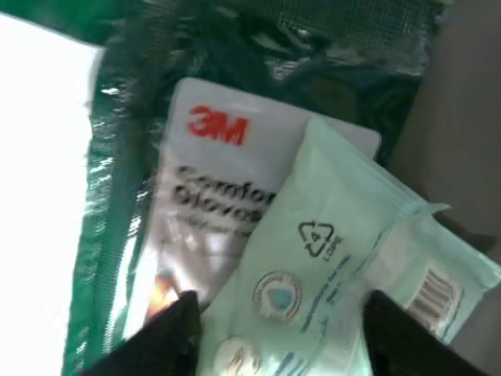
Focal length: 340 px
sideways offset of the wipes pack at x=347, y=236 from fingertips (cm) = 2.0 right
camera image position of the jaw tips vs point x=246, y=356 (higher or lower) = higher
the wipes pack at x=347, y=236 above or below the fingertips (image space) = above
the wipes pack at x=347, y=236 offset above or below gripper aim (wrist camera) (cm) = 1.9 up
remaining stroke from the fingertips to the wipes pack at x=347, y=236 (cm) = 0.8
